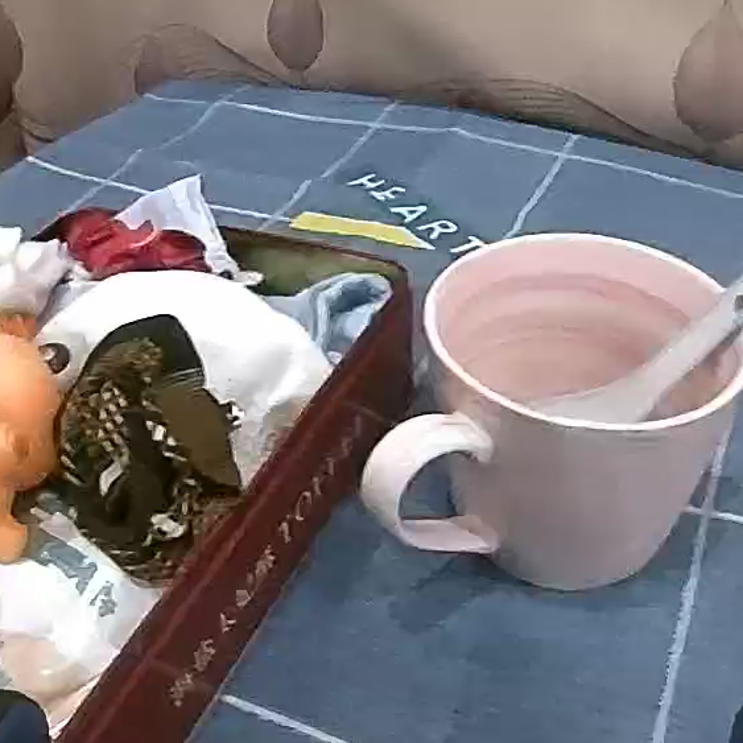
In this photo, with respect to the heaped tray at (236, 566), does the pink mug appear left or right?
Answer:
Right.
Given a 200mm finger opening, is the pink mug narrow enough?
Answer:
Yes.
